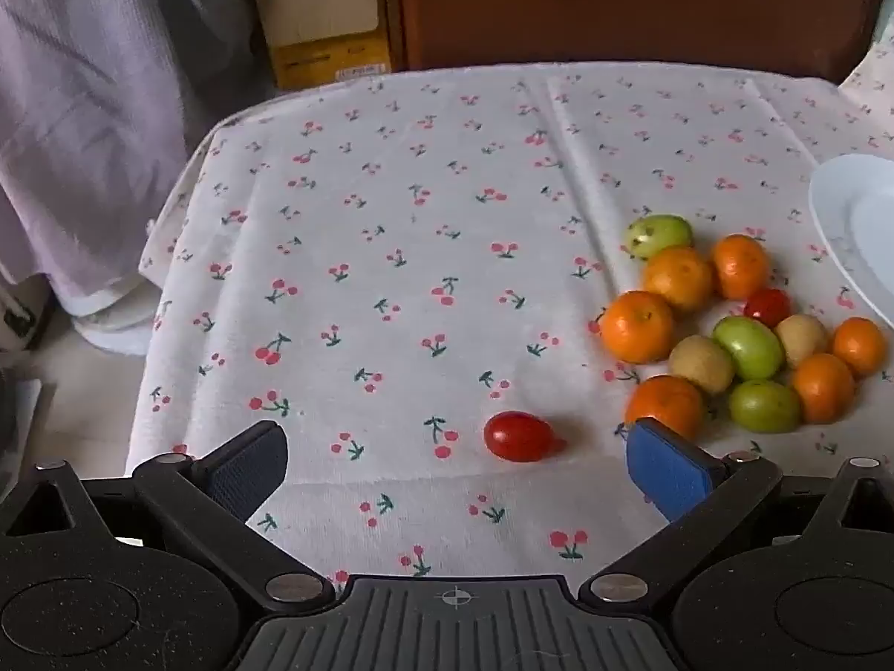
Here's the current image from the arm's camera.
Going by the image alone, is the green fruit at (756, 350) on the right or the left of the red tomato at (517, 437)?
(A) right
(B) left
A
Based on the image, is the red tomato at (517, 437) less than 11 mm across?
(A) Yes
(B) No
B
